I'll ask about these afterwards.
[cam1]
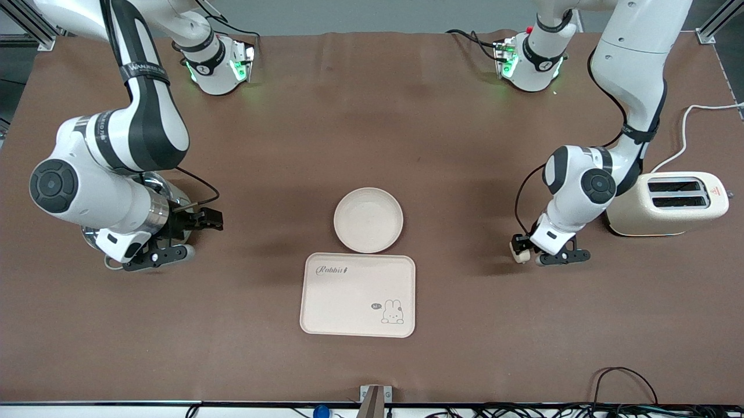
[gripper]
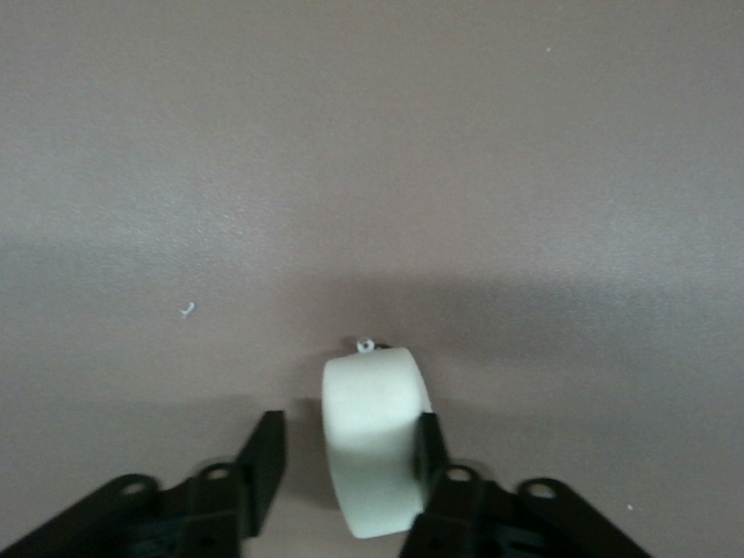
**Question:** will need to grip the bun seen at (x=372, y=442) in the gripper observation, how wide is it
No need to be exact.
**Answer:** 3 centimeters

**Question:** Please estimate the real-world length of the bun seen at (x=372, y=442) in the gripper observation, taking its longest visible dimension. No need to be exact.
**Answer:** Probably 6 centimeters.

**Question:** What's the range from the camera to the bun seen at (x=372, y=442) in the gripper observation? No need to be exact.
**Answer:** About 14 centimeters.

